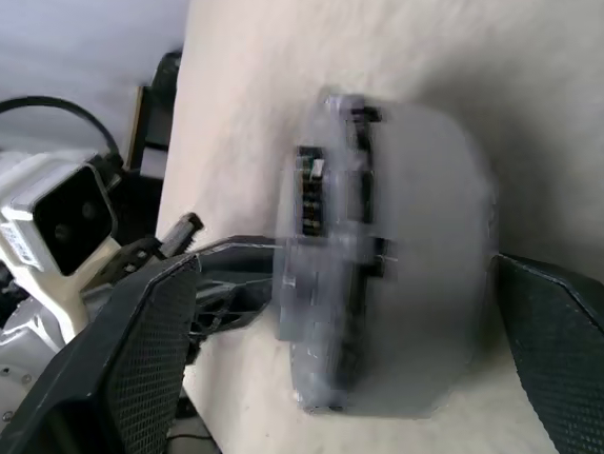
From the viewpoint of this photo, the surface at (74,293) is seven inches away.
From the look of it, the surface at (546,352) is three inches from the camera.
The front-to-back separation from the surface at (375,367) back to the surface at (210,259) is three inches.
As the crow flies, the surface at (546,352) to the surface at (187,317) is three inches.
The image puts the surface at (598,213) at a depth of three inches.
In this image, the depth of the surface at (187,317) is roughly four inches.
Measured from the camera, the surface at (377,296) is three inches away.
